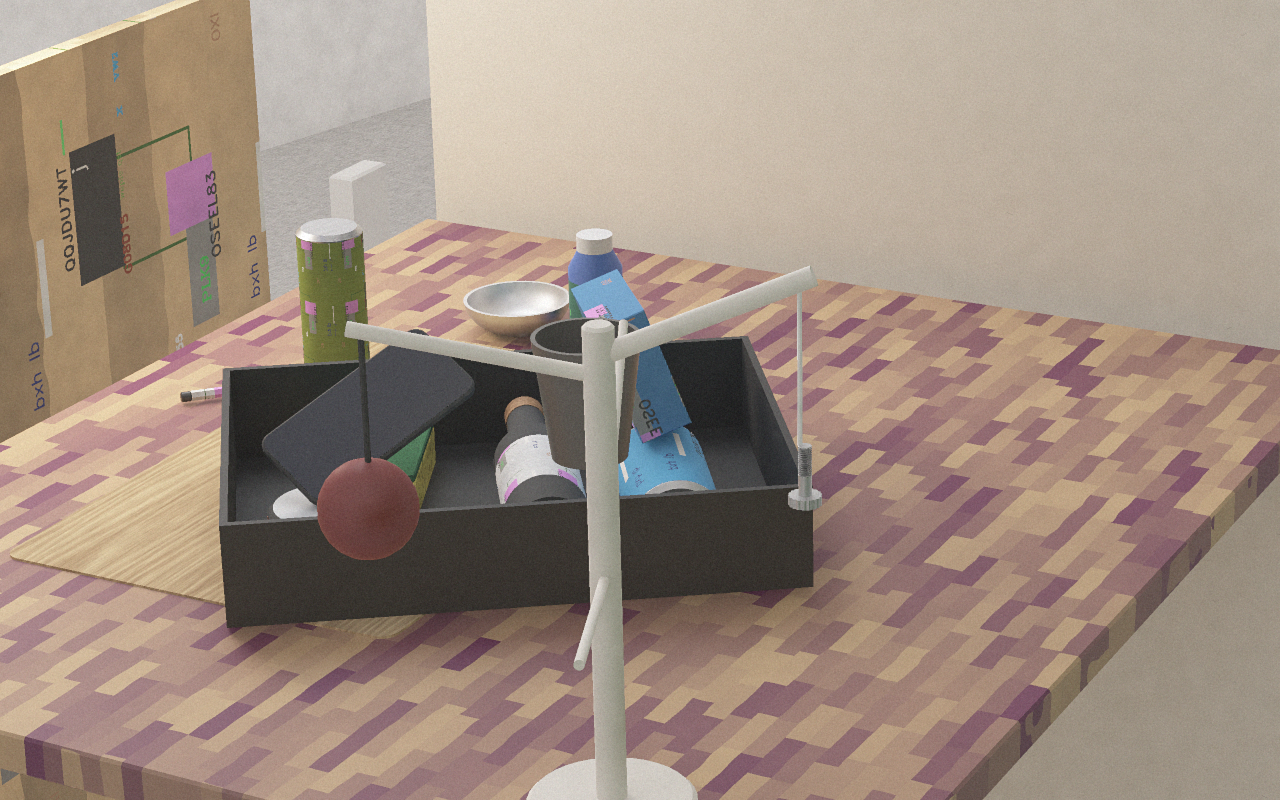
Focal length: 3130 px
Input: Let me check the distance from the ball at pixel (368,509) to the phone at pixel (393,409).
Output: 0.47 m
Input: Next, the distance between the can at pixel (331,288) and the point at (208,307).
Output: 0.54 m
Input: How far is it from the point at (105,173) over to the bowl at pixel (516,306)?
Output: 0.42 m
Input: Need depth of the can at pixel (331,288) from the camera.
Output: 2.48 m
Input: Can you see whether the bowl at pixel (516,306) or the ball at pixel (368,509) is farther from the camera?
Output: the bowl
